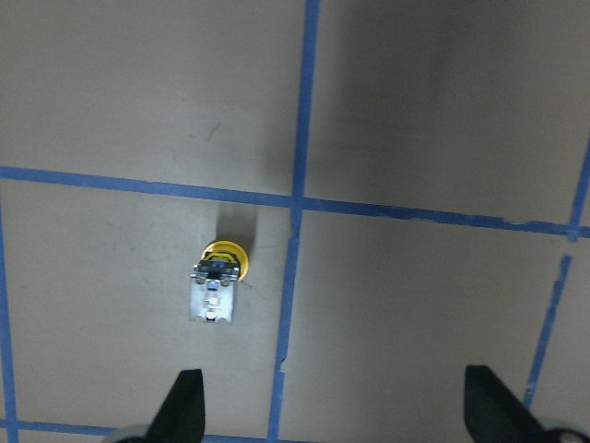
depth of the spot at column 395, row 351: 0.373 metres.
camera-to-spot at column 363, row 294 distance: 0.358 metres.
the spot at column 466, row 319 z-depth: 0.368 metres.
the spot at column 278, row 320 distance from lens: 0.361 metres.
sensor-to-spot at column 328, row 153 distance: 0.325 metres.
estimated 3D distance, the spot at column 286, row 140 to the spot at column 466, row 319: 0.218 metres.
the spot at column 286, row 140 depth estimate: 0.321 metres.
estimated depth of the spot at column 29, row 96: 0.305 metres.
